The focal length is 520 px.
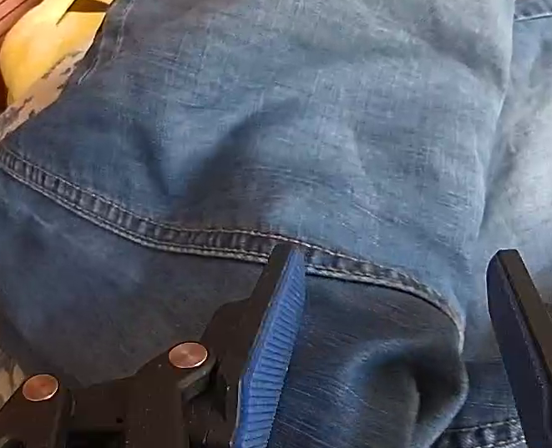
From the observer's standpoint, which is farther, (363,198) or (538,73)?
(538,73)

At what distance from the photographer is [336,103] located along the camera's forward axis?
0.180m

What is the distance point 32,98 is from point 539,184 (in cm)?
40.7

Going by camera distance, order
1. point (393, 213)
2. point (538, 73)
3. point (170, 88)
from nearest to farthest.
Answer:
point (393, 213), point (170, 88), point (538, 73)

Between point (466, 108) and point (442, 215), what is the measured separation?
47 millimetres

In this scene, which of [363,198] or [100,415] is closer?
[100,415]

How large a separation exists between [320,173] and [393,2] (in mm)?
78

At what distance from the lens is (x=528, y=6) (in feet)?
0.821

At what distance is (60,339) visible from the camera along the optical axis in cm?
17.5

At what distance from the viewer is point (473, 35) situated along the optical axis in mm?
185

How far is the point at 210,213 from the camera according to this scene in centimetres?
17.1

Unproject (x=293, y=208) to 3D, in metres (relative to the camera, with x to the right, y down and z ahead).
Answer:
(0.005, -0.005, 0.160)

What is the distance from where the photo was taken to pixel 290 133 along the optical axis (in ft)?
0.578

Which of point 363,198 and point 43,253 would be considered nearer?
point 363,198

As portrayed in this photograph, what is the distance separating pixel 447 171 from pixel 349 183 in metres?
0.035

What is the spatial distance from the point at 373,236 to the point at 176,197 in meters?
0.071

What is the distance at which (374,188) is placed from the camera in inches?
6.51

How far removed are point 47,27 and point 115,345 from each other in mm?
697

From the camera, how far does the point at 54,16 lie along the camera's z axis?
28.39 inches

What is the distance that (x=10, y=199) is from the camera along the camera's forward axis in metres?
0.202

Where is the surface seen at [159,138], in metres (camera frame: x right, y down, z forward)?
(-0.043, -0.030, 0.183)

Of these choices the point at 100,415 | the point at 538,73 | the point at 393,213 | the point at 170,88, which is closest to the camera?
the point at 100,415

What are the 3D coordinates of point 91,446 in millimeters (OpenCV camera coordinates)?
(-32, 38, 78)
